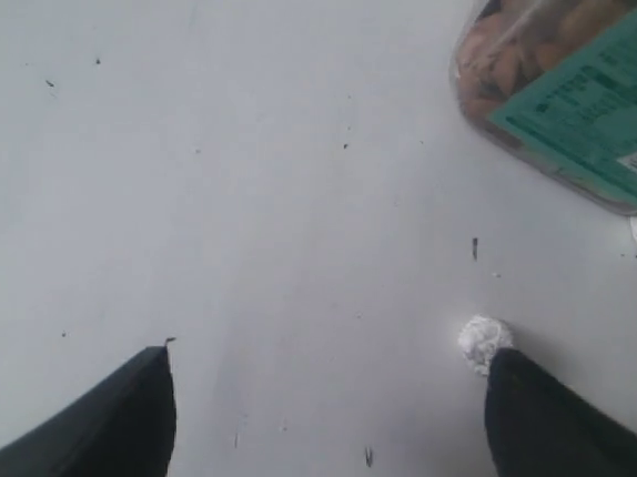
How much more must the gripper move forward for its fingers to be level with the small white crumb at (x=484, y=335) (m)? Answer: About 0.050 m, forward only.
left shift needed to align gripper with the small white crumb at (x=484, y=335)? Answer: No
